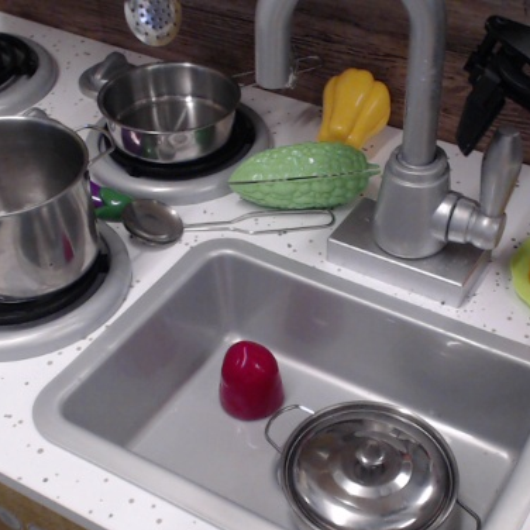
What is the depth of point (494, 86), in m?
0.414
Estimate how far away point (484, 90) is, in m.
0.418
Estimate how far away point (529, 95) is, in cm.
41.9
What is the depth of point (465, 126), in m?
0.440
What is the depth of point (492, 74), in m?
0.411
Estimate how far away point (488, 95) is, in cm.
41.9
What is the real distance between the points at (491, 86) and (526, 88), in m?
0.018
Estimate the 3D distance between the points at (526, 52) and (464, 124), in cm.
5.1
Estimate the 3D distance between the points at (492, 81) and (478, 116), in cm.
2.3
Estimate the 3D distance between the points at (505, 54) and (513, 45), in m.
0.013
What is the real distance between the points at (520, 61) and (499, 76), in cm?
2.3
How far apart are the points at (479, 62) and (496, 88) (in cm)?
1.7
